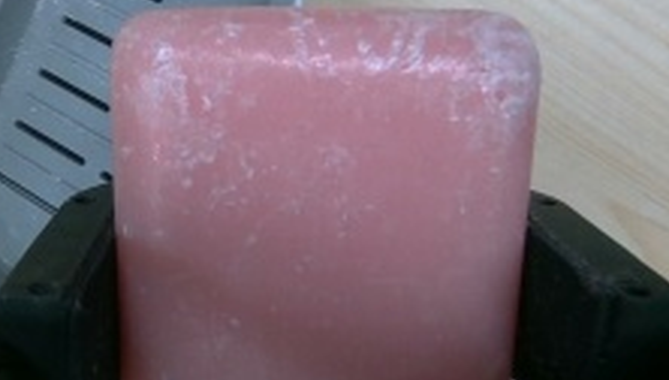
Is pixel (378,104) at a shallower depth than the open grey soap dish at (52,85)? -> Yes.
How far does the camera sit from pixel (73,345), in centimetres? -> 6.8
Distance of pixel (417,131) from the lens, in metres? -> 0.076
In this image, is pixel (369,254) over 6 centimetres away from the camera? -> Yes.
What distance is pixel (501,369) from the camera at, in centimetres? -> 8.5
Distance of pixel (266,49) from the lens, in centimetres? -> 7.3
